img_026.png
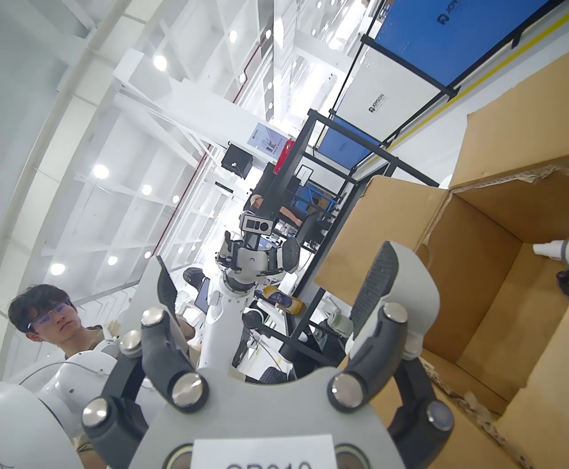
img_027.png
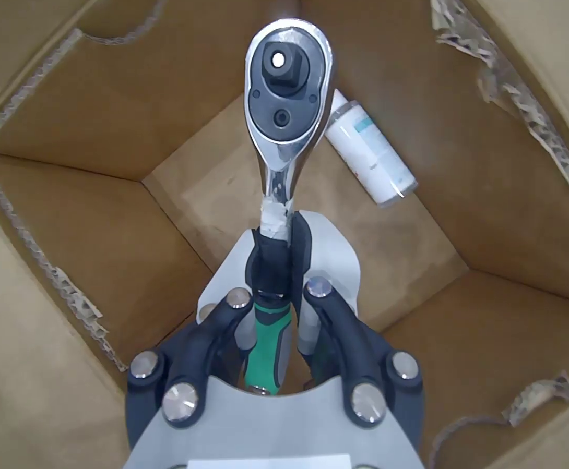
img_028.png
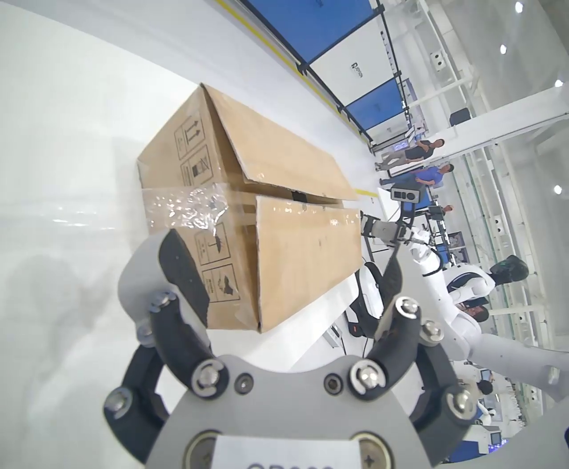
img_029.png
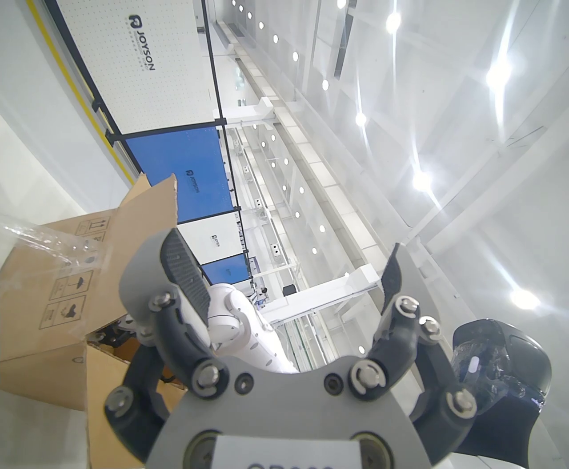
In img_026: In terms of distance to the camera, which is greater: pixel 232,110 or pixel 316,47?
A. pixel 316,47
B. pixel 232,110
A.
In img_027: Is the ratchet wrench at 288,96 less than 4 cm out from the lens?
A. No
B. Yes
A.
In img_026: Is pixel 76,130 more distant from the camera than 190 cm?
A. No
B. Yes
B.
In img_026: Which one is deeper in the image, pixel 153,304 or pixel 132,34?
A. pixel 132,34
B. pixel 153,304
A.
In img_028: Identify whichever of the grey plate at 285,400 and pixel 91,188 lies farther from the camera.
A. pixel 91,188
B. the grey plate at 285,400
A.
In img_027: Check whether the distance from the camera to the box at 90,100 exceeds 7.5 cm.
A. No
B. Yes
B.
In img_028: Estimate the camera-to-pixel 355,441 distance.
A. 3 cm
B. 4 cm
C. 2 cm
B.
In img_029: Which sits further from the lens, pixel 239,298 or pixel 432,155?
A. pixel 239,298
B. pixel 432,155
B.
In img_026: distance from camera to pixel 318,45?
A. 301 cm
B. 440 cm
B.
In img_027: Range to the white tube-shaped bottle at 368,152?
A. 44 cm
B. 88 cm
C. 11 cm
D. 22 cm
D.
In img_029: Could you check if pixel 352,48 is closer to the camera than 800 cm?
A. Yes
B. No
A.
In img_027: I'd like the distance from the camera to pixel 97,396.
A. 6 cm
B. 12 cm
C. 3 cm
B.
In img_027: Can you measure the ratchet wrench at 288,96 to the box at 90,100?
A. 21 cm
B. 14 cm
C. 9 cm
B.
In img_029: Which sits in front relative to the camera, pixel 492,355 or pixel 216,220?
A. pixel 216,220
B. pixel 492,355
B.
